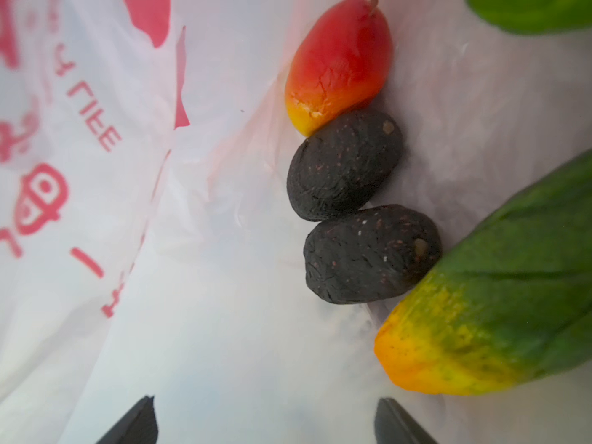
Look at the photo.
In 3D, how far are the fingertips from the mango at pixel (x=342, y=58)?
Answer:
15.7 centimeters
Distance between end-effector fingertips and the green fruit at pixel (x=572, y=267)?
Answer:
9.3 centimeters
